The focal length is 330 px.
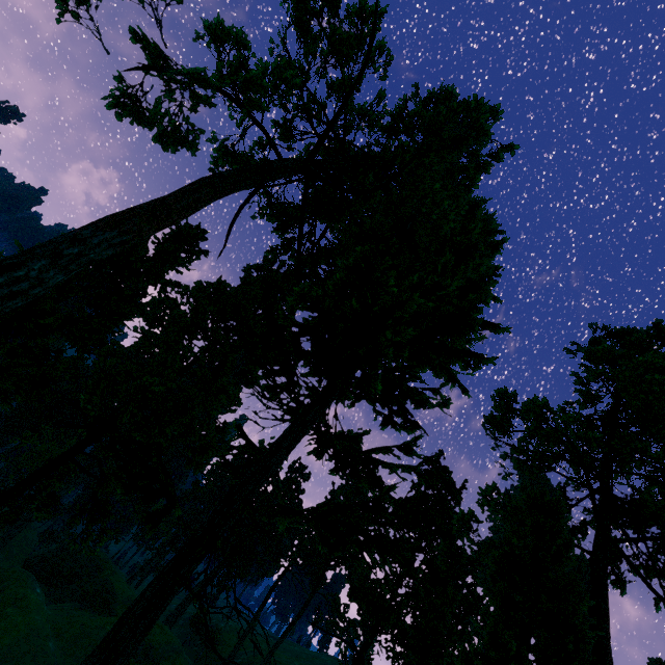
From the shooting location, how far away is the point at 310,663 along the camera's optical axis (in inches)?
2554

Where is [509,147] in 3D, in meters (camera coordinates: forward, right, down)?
(25.34, 13.50, -14.14)

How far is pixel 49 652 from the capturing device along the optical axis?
3275cm

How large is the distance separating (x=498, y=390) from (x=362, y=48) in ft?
84.3

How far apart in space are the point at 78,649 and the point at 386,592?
141 ft

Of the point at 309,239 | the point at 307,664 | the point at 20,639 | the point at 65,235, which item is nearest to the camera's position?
the point at 65,235

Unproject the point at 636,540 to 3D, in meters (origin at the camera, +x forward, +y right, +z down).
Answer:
(15.27, 13.95, 9.56)

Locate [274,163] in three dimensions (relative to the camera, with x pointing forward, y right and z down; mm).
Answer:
(18500, -3209, -9395)

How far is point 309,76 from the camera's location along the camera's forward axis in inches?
944

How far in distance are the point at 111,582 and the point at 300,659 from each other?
136ft

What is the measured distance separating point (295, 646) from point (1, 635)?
66601 millimetres

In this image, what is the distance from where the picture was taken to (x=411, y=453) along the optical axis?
24.0m

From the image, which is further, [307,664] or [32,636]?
[307,664]

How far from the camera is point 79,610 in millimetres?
43281

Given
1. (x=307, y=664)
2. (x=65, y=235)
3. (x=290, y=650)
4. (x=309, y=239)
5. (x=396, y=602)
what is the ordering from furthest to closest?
(x=290, y=650) → (x=307, y=664) → (x=309, y=239) → (x=396, y=602) → (x=65, y=235)

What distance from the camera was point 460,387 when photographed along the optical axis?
29828 millimetres

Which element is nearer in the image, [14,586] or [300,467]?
[14,586]

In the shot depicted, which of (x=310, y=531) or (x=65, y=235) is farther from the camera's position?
(x=310, y=531)

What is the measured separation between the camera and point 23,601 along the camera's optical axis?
115 feet

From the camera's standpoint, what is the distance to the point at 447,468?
25.4 meters

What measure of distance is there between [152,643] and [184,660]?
4619 mm

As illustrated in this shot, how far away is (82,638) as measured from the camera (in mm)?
38281

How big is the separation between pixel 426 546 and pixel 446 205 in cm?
2044
